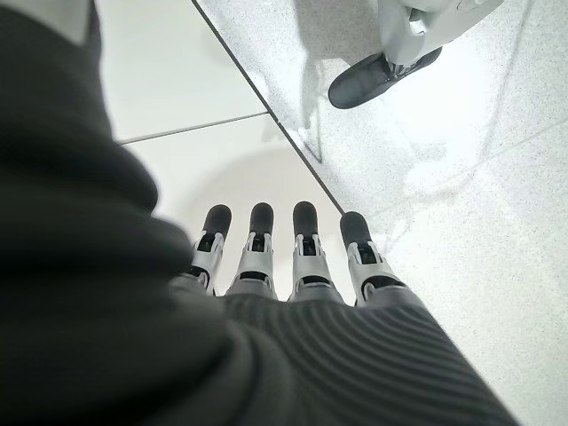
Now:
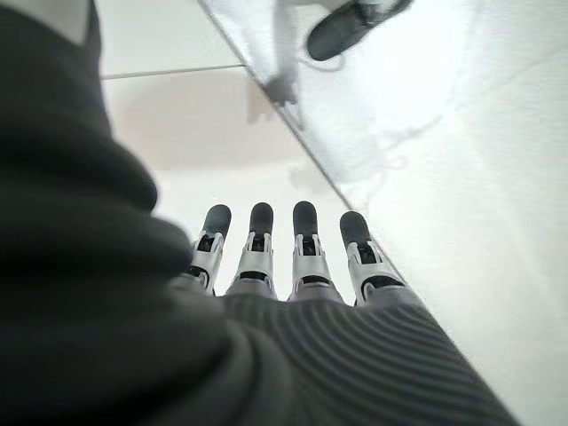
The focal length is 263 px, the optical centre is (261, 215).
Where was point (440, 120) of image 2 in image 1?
[467, 169]
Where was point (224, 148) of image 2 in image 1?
[250, 198]
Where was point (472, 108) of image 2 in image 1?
[500, 160]
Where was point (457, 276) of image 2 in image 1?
[487, 332]
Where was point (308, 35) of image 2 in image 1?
[329, 84]
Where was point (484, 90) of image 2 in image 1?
[512, 143]
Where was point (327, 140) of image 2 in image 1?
[348, 184]
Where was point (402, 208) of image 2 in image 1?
[427, 256]
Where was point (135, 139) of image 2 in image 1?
[165, 196]
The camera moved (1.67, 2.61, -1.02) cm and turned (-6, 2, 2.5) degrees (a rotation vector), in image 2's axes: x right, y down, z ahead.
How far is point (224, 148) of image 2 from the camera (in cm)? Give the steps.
Match in image 1: (250, 198)
Lens distortion: small
Without the rotation = (250, 198) rotated by (6, -2, -2.5) degrees = (239, 171)
Parallax in y = 171 - 148 = 23 px
Pixels from centre = 171 - 215 = -44 px
Depth = (focal length × move down - pixels from centre × move ahead) / parallax = (263 × 2.61 - (-44) × (-1.02)) / 23 = (686.43 - 44.88) / 23 = 641.55 / 23 = 27.9 cm
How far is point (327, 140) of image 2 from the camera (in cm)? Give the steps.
Match in image 1: (348, 184)
Lens distortion: small
Without the rotation = (348, 184) rotated by (6, -2, -2.5) degrees = (337, 152)
Parallax in y = 152 - 140 = 12 px
Pixels from centre = 152 - 215 = -63 px
Depth = (focal length × move down - pixels from centre × move ahead) / parallax = (263 × 2.61 - (-63) × (-1.02)) / 12 = (686.43 - 64.26) / 12 = 622.17 / 12 = 51.8 cm
